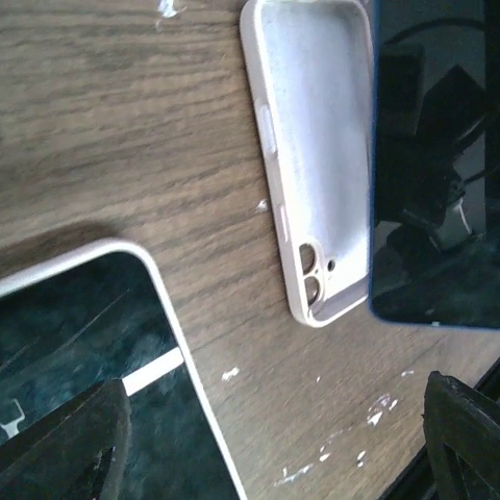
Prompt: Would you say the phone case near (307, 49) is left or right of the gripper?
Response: Easy: right.

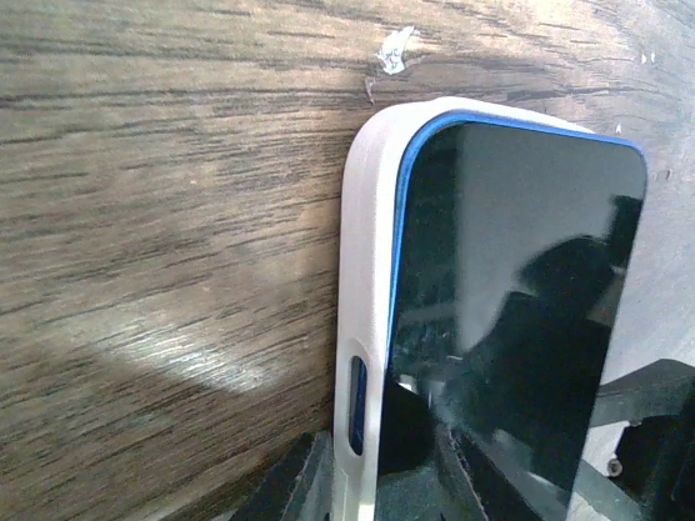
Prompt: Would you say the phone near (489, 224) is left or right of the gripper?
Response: Easy: right.

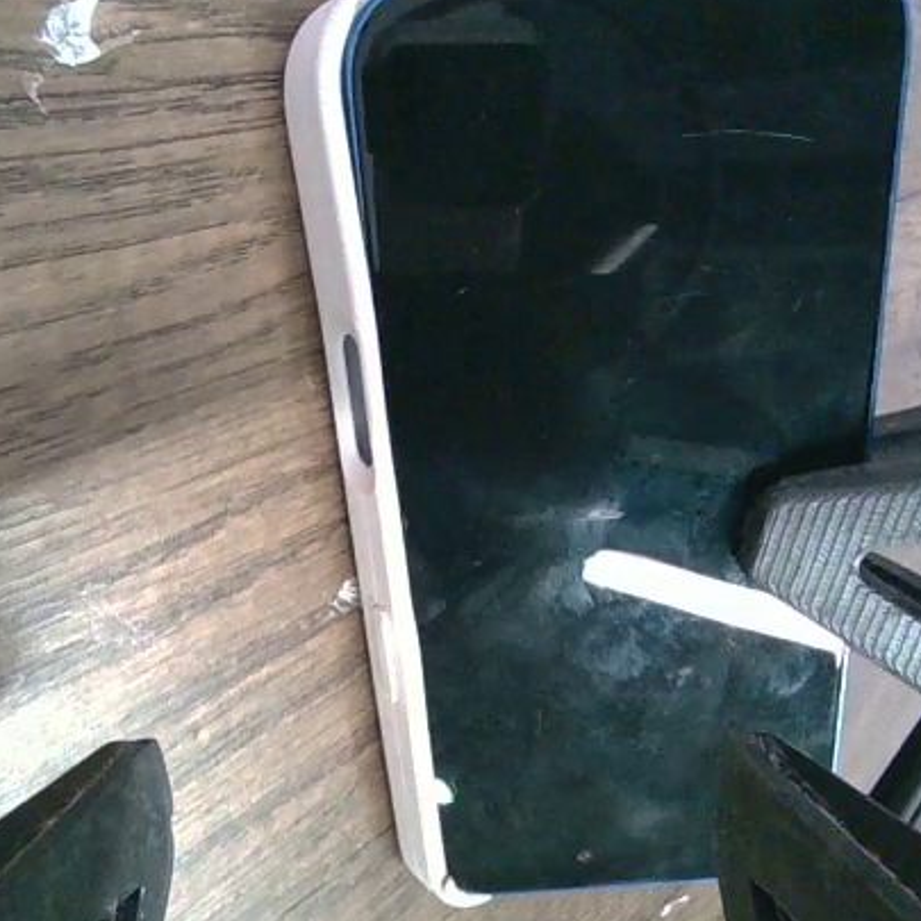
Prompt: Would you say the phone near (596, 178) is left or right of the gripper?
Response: Easy: right.

